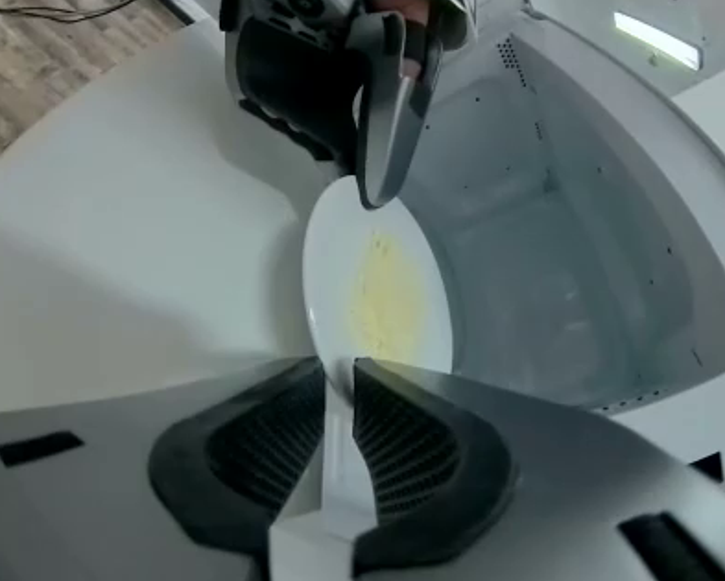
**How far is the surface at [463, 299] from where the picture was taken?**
Roughly 15.8 in from the viewpoint.

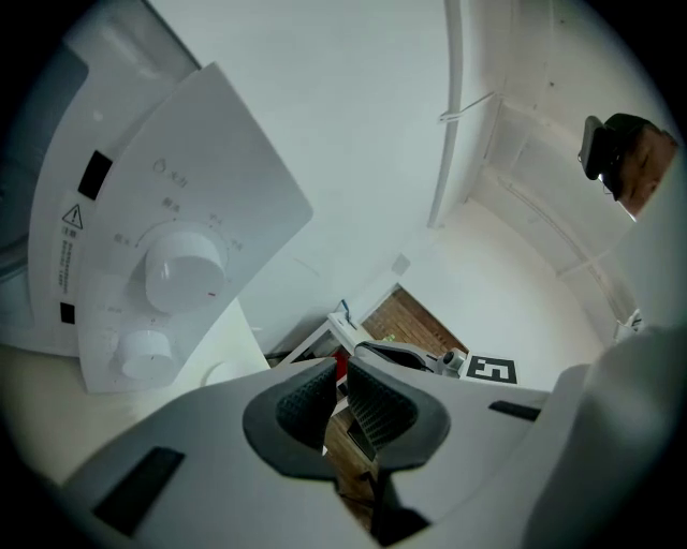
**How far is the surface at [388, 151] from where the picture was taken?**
Roughly 24.4 in from the viewpoint.

